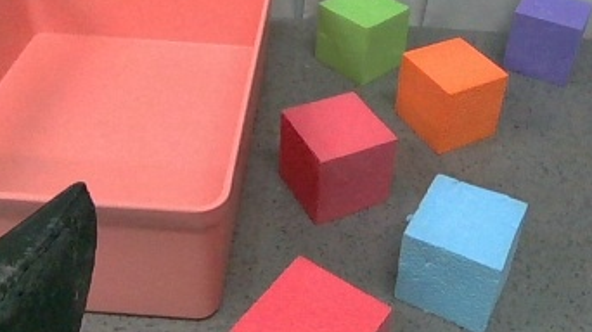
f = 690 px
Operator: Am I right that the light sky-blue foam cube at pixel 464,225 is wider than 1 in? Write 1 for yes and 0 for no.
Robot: 1
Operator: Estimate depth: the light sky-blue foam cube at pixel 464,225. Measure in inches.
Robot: Approx. 15.9 in
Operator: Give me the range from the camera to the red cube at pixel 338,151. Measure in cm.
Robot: Approx. 45.4 cm
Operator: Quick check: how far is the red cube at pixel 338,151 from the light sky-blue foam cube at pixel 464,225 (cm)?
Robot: Approx. 9.6 cm
